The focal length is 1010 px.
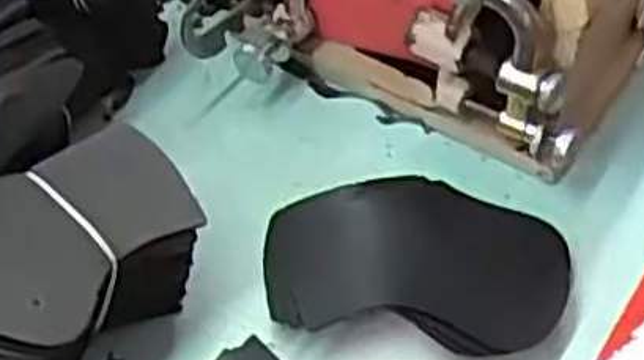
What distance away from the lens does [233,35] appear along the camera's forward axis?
65.9 cm

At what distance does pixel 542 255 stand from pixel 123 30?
29.8 centimetres

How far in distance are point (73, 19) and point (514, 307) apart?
31.9 centimetres

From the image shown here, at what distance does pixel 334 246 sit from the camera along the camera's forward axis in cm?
53.7

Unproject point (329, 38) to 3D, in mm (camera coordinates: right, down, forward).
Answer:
(5, -92, 668)

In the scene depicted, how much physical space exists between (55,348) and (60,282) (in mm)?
35

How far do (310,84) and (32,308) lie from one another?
283 mm

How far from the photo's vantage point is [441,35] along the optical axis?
0.56 metres

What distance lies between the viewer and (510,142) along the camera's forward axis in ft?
1.95

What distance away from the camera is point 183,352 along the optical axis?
52.5 centimetres

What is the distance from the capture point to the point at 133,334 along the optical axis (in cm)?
53.1

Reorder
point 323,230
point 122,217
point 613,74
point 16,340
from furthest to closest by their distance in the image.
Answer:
point 613,74 > point 323,230 > point 122,217 > point 16,340

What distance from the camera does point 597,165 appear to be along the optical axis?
23.39 inches

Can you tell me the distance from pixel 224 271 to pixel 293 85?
0.16 metres

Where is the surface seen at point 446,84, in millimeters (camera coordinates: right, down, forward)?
(73, -56, 594)

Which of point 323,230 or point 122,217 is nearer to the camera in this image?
point 122,217

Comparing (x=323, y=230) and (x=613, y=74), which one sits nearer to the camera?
(x=323, y=230)

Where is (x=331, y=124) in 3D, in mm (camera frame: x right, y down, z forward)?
(6, -34, 639)

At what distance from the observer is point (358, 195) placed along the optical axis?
1.849 feet

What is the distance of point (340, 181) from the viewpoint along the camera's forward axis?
23.10 inches

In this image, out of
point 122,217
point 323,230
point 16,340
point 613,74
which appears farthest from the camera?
point 613,74

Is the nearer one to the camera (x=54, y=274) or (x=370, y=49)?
(x=54, y=274)

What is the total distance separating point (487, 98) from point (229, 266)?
0.18 meters
